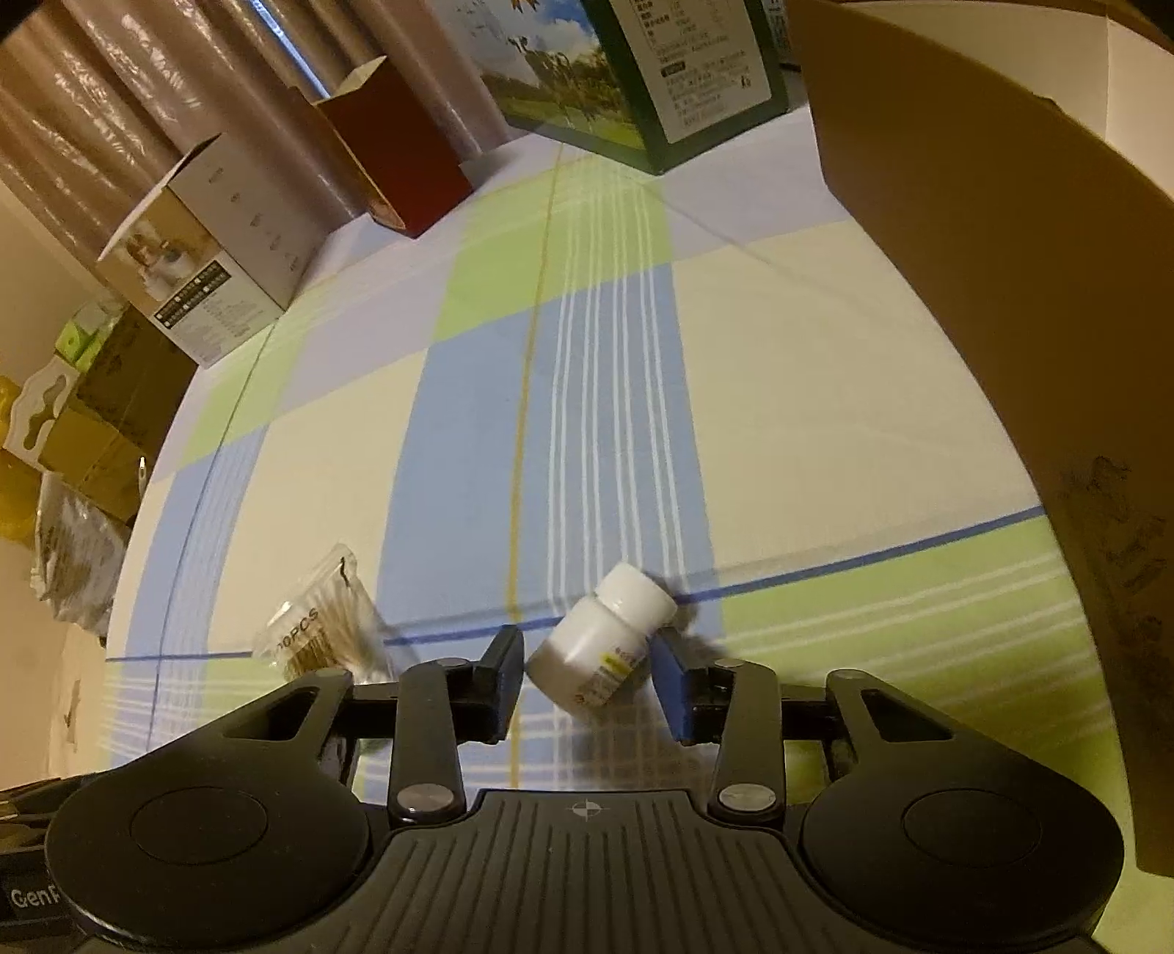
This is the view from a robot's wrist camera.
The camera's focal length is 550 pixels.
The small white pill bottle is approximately 1.1 inches in width.
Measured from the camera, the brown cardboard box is 4.8 inches away.
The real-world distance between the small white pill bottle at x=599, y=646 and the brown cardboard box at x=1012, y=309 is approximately 6.5 inches.
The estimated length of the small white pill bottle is 1.9 inches.
